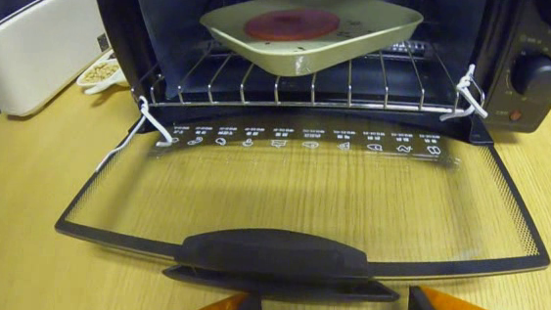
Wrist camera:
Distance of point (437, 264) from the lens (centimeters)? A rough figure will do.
The distance between the lens and point (437, 264) is 13 centimeters.
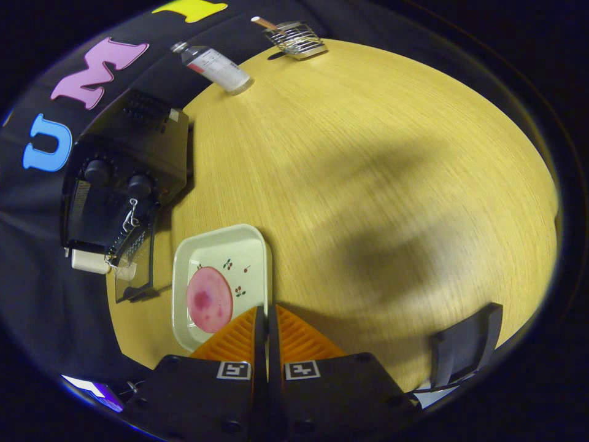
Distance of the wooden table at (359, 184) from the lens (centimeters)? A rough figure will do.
The distance between the lens and the wooden table at (359, 184) is 16 centimeters.
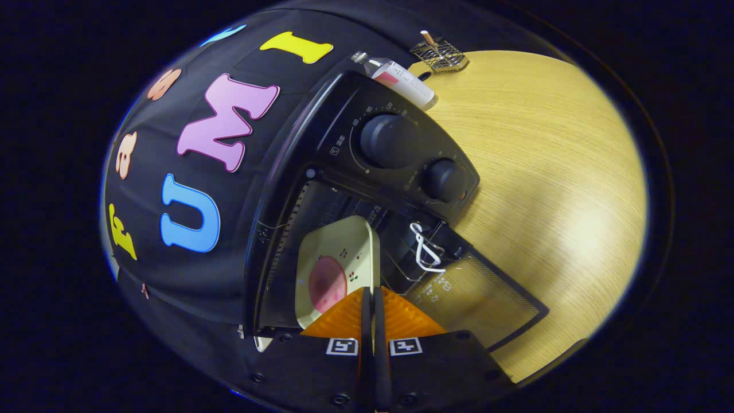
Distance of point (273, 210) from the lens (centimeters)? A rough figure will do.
The distance between the lens and point (273, 210) is 10 centimeters.
